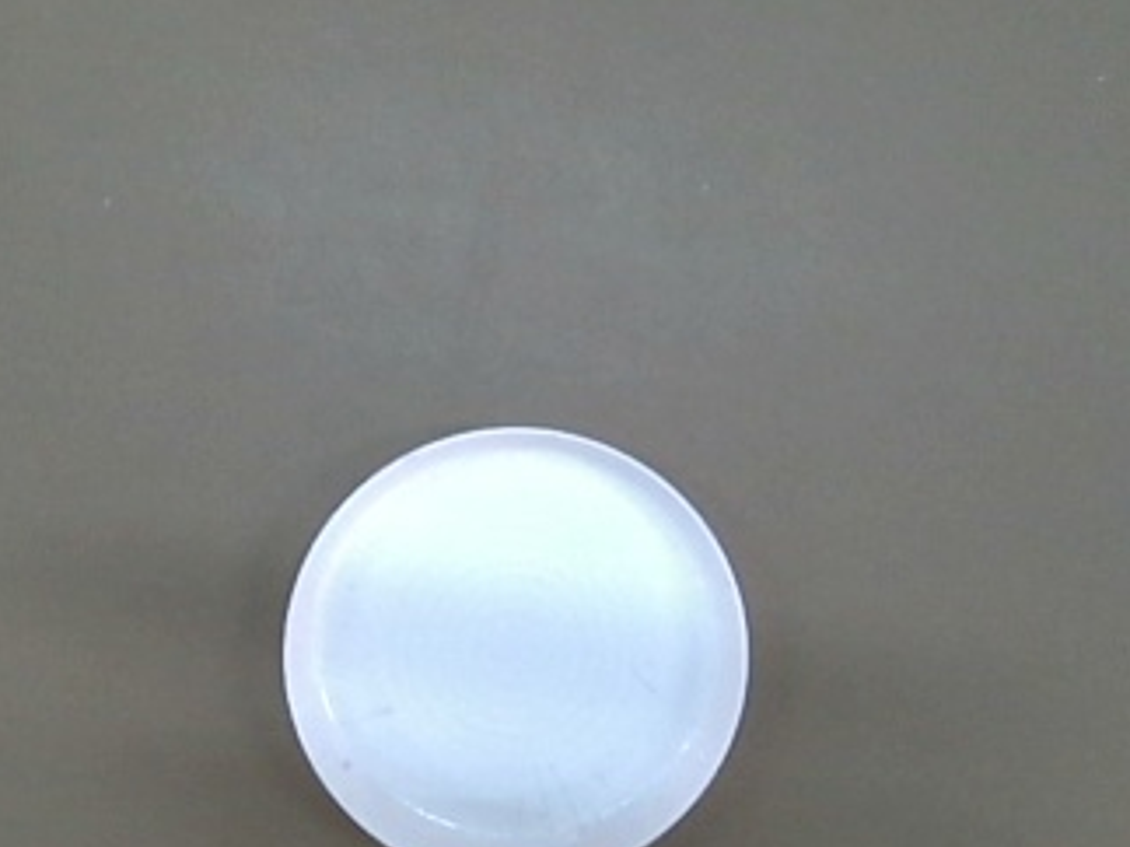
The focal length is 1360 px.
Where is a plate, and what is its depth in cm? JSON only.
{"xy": [516, 621], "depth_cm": 55.2}
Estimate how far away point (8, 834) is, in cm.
57.5
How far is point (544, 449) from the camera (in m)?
0.539
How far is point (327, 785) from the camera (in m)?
0.548
